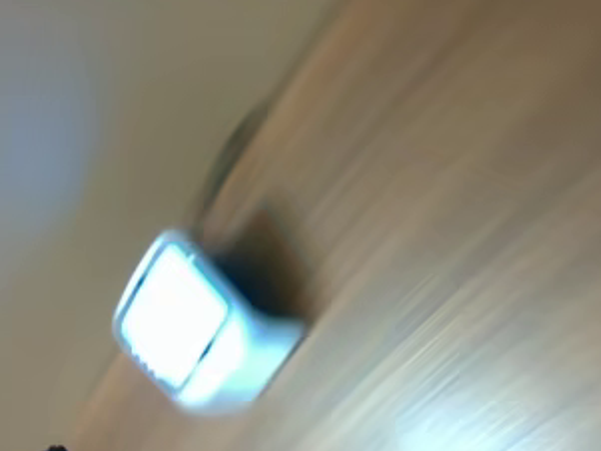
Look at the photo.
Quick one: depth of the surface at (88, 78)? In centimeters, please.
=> 46.5
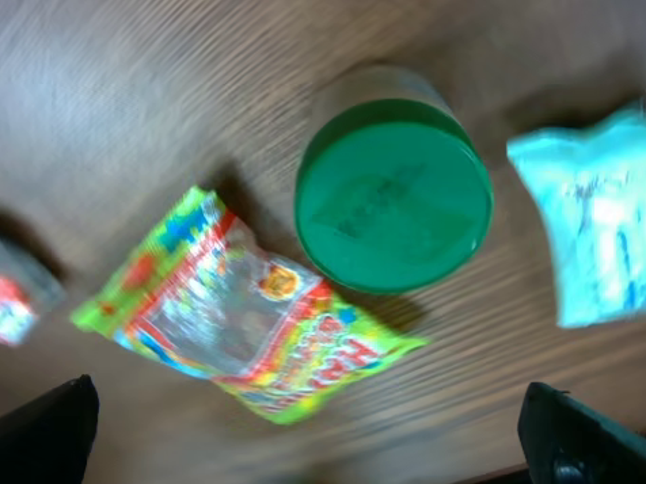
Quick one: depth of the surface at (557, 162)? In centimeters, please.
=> 20.0
